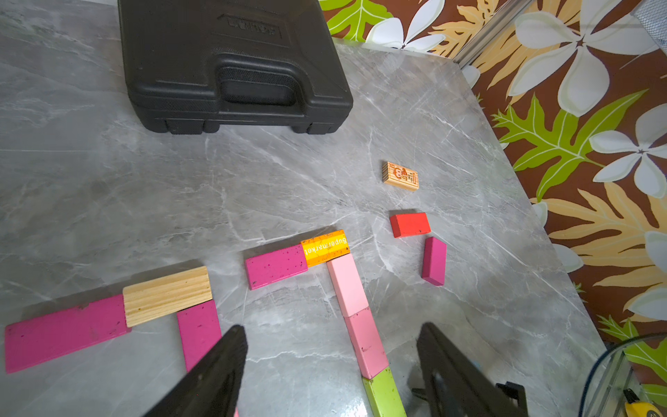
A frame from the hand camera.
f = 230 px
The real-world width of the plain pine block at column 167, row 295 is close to 1.1 inches.
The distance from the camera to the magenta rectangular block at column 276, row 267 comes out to 9.4 inches.
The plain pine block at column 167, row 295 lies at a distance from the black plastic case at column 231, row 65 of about 8.4 inches.
